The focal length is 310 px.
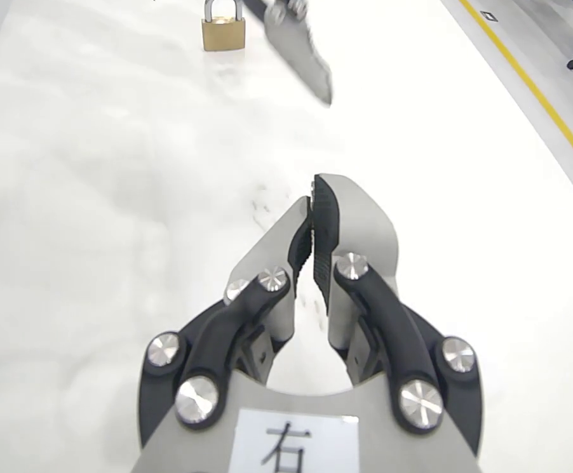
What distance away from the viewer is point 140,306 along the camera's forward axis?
20.8cm

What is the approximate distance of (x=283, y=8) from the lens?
0.13 metres

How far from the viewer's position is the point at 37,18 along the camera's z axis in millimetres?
296

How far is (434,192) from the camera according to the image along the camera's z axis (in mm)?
283

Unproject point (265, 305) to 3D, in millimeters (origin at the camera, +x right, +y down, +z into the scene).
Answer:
(-5, 17, 82)

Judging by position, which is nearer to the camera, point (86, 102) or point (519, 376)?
point (519, 376)

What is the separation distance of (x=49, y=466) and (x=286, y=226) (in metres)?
0.20

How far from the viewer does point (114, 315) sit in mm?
204

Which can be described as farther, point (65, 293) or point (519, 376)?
point (519, 376)

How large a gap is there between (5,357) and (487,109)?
1.675ft

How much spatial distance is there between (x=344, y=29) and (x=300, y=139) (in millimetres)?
206

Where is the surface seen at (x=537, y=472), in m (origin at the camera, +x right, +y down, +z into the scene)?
(0.173, 0.165, 0.207)

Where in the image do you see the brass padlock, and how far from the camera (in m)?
[225, 31], 0.296 m

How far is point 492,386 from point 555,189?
237 millimetres

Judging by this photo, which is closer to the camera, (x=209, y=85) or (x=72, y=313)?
(x=72, y=313)

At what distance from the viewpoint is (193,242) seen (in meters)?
0.23

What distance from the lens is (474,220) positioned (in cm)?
27.8

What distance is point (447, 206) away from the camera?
279 millimetres
